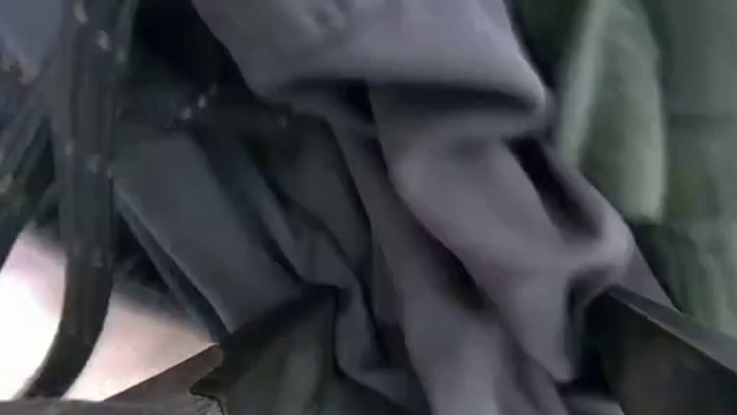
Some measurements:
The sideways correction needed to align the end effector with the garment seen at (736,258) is 5.5 cm right.
